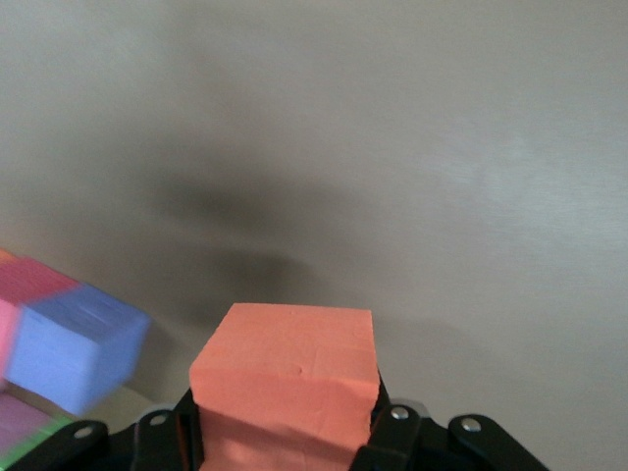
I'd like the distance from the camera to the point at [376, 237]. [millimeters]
266 mm from the camera.
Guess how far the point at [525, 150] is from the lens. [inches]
Around 9.5 in.
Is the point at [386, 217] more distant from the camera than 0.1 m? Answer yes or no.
Yes.
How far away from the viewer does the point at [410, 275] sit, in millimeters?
Looks like 265 mm.
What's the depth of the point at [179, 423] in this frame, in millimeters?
111 mm or so.
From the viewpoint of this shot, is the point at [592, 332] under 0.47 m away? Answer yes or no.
Yes.
